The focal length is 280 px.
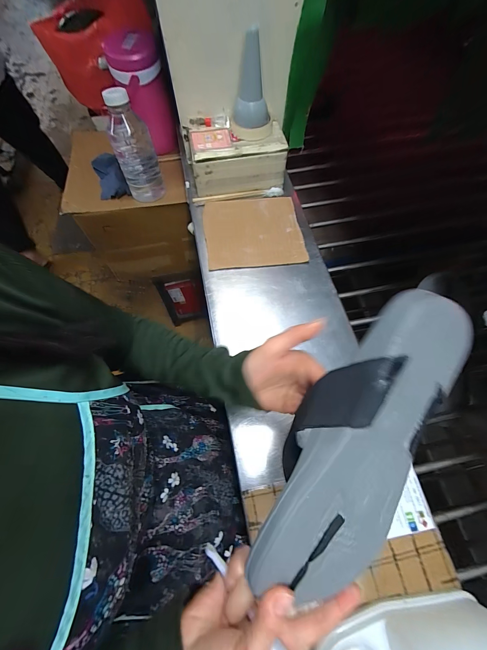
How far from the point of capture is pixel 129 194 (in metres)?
0.715

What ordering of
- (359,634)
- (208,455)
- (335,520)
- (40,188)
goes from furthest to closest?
(40,188) → (208,455) → (359,634) → (335,520)

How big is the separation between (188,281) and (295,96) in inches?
25.84

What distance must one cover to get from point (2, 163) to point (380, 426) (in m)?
2.569

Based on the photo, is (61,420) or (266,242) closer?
(61,420)

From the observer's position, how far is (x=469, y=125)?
759mm

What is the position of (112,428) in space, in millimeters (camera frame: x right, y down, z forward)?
(-110, 87, 234)

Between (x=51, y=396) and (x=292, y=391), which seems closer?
(x=51, y=396)

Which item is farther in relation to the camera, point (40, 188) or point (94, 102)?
point (40, 188)

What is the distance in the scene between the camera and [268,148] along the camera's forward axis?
21.69 inches

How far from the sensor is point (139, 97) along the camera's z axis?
2.280 feet

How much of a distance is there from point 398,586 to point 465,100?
1.033 m

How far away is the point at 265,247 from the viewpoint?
0.538m

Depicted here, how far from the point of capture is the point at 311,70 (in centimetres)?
63.5

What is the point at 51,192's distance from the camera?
172.5cm

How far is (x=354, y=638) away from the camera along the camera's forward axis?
0.286 m

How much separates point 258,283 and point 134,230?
0.470 metres

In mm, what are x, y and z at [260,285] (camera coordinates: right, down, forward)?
(31, -72, 508)

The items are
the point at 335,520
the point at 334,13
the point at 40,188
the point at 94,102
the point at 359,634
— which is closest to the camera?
the point at 335,520

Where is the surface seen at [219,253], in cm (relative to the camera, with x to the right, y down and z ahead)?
(-4.7, -13.9, 53.4)

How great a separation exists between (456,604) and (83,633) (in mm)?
378

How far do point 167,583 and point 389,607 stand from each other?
260 mm

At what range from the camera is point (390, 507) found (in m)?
0.215
